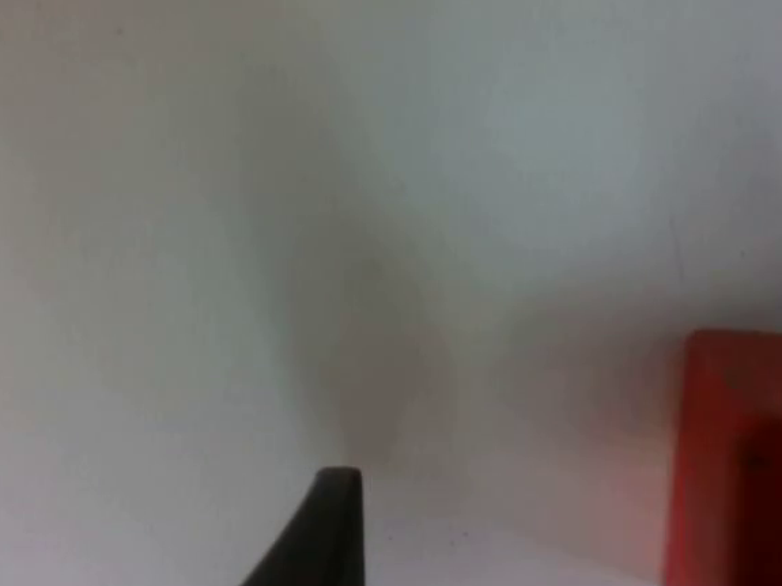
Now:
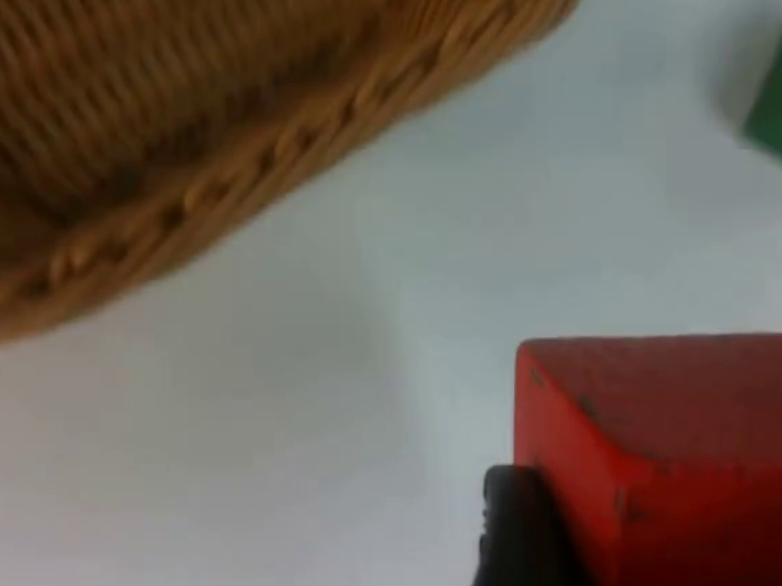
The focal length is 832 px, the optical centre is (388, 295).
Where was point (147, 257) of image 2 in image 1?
out of view
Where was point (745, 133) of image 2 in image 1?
out of view
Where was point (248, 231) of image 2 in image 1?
out of view
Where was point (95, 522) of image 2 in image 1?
[25, 419]
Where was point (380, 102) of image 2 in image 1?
out of view
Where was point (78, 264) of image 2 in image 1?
out of view
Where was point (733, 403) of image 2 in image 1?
on the gripper
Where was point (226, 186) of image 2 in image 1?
out of view
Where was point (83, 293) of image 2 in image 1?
out of view
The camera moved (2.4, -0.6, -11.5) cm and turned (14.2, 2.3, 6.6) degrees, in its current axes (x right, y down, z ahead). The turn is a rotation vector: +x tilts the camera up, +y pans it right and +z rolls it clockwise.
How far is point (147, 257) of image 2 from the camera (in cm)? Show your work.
Match in image 1: out of view, so can't triangulate
Depth by eye ≈ 18.1 cm
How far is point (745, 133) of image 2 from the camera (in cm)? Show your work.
Match in image 1: out of view, so can't triangulate
Depth by eye ≈ 28.1 cm
